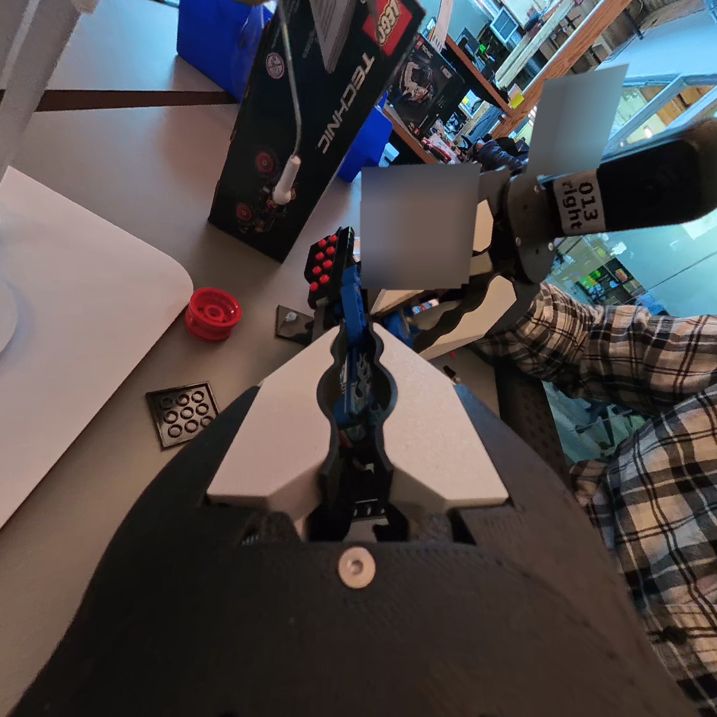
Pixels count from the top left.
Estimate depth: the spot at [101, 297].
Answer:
Approximately 17.0 cm.
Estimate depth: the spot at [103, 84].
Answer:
Approximately 26.8 cm.
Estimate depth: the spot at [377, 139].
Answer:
Approximately 43.2 cm.
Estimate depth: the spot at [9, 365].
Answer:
Approximately 13.3 cm.
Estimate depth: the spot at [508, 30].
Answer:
Approximately 431.9 cm.
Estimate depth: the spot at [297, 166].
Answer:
Approximately 14.4 cm.
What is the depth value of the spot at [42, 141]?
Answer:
Approximately 20.4 cm.
